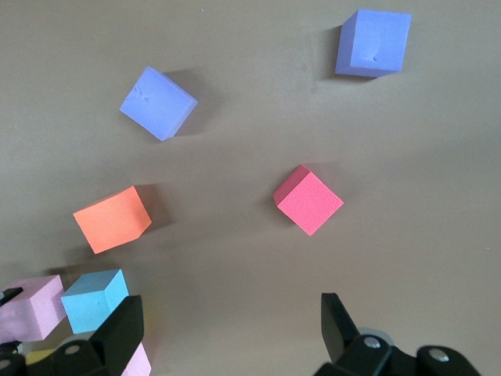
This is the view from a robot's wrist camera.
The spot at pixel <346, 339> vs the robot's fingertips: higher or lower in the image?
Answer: lower
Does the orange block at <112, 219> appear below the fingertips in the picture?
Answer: no
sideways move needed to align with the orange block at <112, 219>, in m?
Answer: left 0.163 meters
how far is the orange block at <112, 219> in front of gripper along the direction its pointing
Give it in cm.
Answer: 21.8 centimeters
